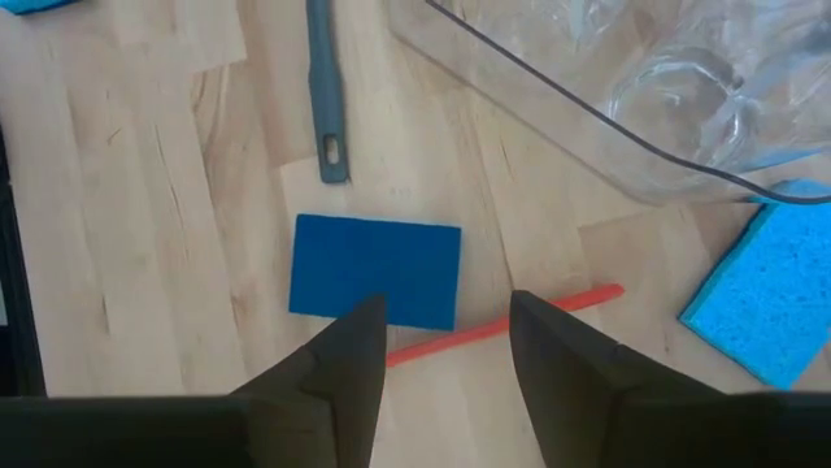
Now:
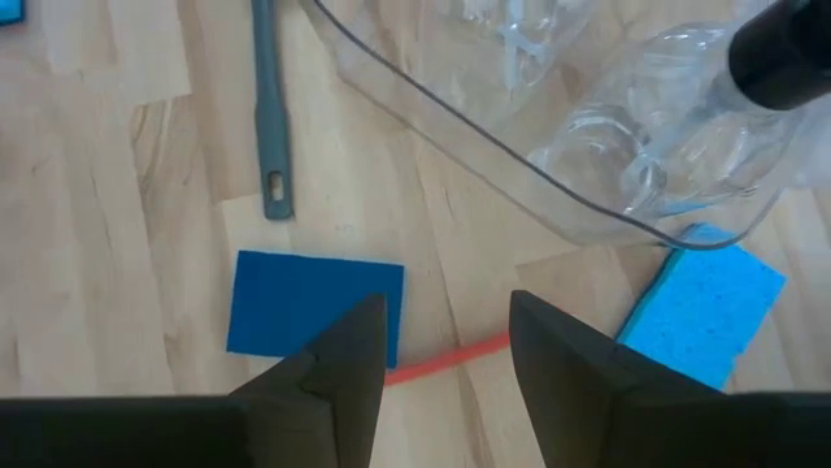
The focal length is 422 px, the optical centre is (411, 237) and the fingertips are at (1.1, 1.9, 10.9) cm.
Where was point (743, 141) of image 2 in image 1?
out of view
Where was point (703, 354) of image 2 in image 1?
[790, 323]
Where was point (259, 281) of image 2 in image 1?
[317, 244]
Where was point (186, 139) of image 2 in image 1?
[244, 105]
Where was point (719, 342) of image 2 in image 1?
[812, 311]
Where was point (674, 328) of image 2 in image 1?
[758, 295]
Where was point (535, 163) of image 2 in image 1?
[603, 117]
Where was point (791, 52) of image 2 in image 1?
out of view
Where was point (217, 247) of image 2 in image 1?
[277, 211]
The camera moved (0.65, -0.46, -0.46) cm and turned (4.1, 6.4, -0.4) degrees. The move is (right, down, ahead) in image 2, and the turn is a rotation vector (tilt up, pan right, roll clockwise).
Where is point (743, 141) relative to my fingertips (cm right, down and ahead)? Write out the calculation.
Match in image 1: out of view, so can't triangulate
Depth by eye: about 14.5 cm
Right of the camera = (x - centre x) * depth / focal length = (743 - 411) * 14.5 / 422 = 11.4 cm
Down from the camera = (y - centre y) * depth / focal length = (141 - 237) * 14.5 / 422 = -3.3 cm
Offset = (right, down, depth) - fingertips = (11.4, -3.3, 14.5) - (1.1, 1.9, 10.9) = (10.3, -5.2, 3.6) cm
Would the fingertips close on that exact spot? no
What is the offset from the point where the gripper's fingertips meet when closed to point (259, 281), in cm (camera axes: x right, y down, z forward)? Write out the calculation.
Match in image 1: (317, 244)
Lens distortion: small
With the camera's turn undone = (317, 244) rotated by (-4.1, -6.4, 0.4) degrees = (265, 274)
Disparity in y = 274 - 281 = -7 px, too small to triangulate
Depth by eye: about 26.1 cm
Right of the camera = (x - centre x) * depth / focal length = (259 - 411) * 26.1 / 422 = -9.4 cm
Down from the camera = (y - centre y) * depth / focal length = (281 - 237) * 26.1 / 422 = 2.7 cm
Offset = (right, down, depth) - fingertips = (-9.4, 2.7, 26.1) - (1.1, 1.9, 10.9) = (-10.5, 0.8, 15.2) cm
Would the fingertips close on that exact spot? no
